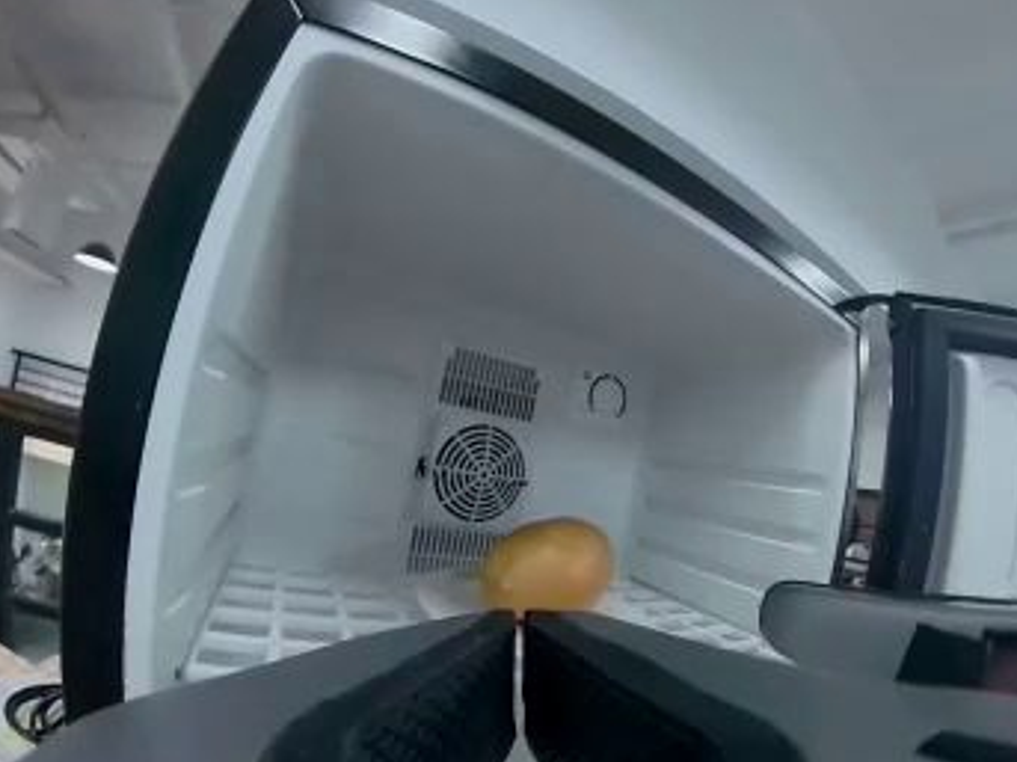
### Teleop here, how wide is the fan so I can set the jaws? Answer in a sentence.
The true width of the fan is 0.085 m.

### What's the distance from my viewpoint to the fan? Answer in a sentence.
The estimated depth of the fan from the camera is 0.374 m.

